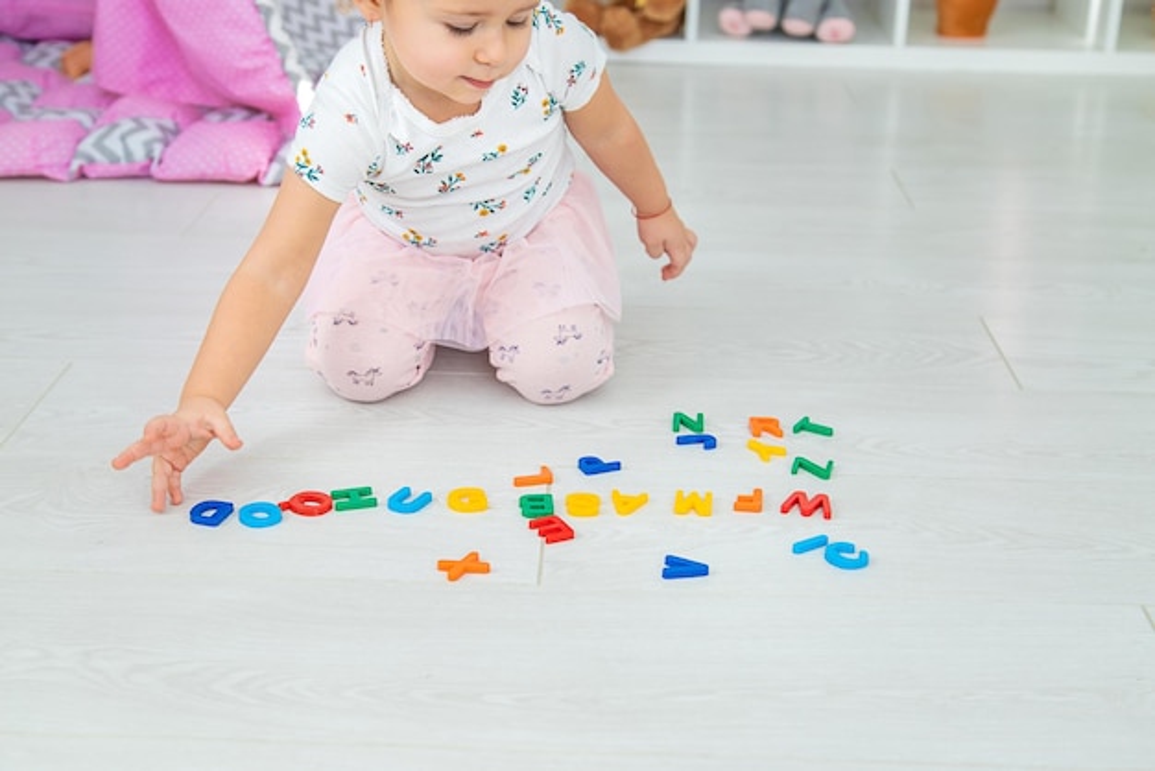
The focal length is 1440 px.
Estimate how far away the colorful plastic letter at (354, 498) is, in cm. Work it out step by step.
Edges: (332, 502), (376, 497)
Actual span ≈ 3.4 cm
Span in pixels = √((376 - 332)² + (502 - 497)²) = 44 px
Distance = focal length · actual span / span in pixels = 1440 · 3.4 / 44 = 111.3 cm
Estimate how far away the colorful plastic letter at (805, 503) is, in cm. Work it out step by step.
Edges: (781, 504), (832, 511)
Actual span ≈ 4.0 cm
Span in pixels = √((832 - 781)² + (511 - 504)²) = 51 px
Distance = focal length · actual span / span in pixels = 1440 · 4.0 / 51 = 112.9 cm
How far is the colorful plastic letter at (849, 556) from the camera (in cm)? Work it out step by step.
Edges: (823, 553), (870, 560)
Actual span ≈ 3.4 cm
Span in pixels = √((870 - 823)² + (560 - 553)²) = 48 px
Distance = focal length · actual span / span in pixels = 1440 · 3.4 / 48 = 102.0 cm
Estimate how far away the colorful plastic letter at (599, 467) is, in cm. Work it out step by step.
Edges: (577, 465), (621, 465)
Actual span ≈ 3.6 cm
Span in pixels = 621 - 577 = 44 px
Distance = focal length · actual span / span in pixels = 1440 · 3.6 / 44 = 117.8 cm
